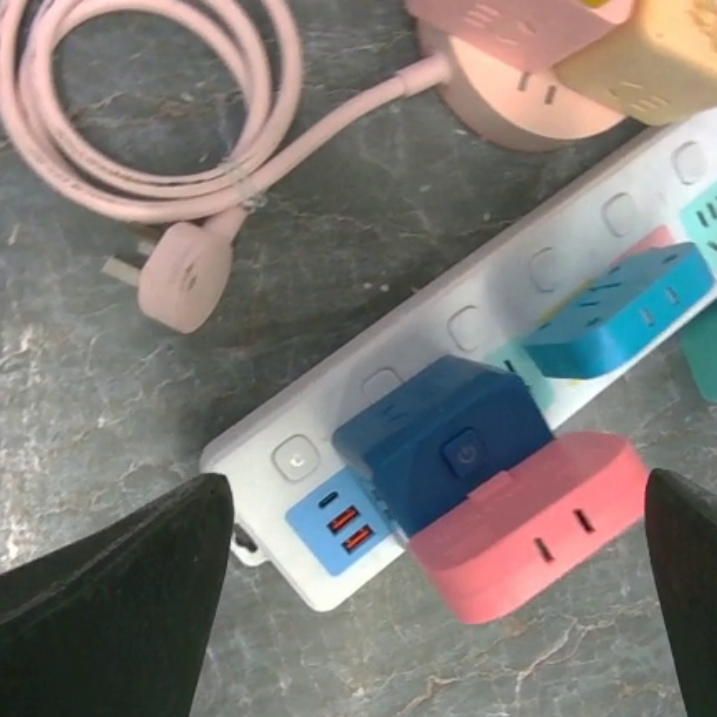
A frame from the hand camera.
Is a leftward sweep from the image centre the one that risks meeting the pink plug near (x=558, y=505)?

no

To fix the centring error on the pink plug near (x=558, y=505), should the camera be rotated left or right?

right

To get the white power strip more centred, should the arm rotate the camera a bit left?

no

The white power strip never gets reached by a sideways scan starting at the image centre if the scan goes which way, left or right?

left

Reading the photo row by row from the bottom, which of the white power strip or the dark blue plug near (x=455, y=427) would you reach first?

the dark blue plug

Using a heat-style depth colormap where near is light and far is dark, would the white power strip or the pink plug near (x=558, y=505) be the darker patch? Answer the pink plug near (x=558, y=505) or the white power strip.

the white power strip

